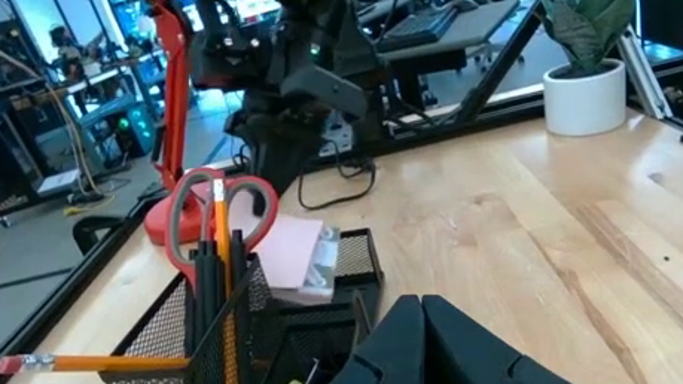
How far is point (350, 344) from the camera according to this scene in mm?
321

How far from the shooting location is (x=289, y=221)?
393 millimetres

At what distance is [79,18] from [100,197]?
1687mm

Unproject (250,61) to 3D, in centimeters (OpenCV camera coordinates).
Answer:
(-6.7, -9.7, 37.4)

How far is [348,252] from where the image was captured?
42.4 centimetres

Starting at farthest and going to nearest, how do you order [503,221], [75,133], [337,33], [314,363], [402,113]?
1. [75,133]
2. [402,113]
3. [503,221]
4. [337,33]
5. [314,363]

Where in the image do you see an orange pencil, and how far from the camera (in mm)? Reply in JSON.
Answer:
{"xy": [87, 362], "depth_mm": 232}

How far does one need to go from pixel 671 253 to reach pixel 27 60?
4.431 metres

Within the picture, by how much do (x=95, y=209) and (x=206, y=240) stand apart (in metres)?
3.618

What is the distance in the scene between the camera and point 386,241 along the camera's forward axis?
484 mm

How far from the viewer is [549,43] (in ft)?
2.144

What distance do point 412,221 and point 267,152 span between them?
193 mm

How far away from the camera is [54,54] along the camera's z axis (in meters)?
3.973

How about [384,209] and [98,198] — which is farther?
[98,198]

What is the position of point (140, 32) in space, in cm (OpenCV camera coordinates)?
(-180.1, -143.3, 455.8)

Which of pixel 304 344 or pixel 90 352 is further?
pixel 90 352

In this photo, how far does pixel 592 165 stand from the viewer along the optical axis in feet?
1.686

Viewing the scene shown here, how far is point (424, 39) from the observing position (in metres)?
1.097
